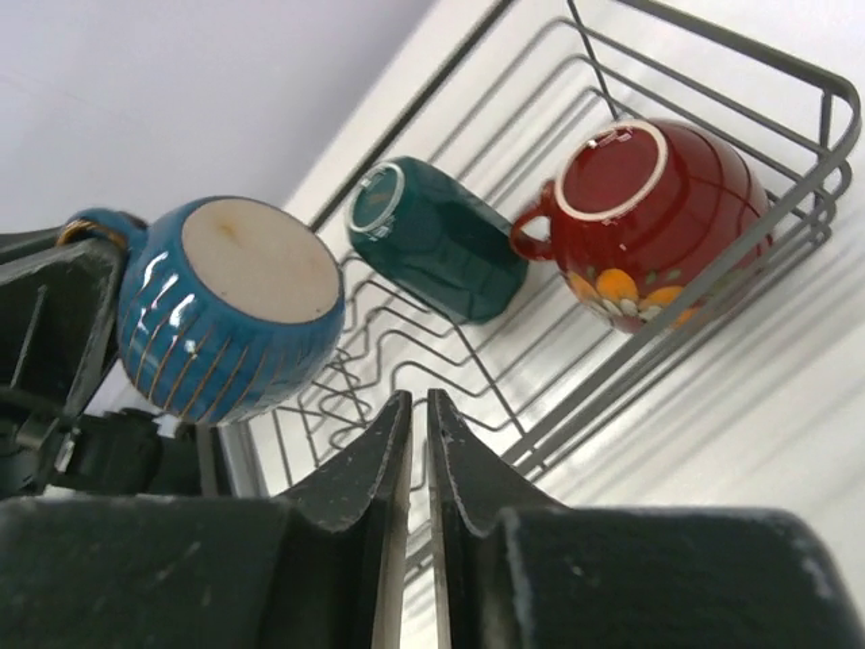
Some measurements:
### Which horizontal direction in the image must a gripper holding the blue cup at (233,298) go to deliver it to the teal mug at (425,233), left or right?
right

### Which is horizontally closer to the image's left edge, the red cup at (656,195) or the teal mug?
the teal mug

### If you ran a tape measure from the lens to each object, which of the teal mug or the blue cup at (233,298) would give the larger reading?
the teal mug

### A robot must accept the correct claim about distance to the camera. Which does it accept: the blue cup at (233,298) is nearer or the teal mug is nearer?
the blue cup is nearer

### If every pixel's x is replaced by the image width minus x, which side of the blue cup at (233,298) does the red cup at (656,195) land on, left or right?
left

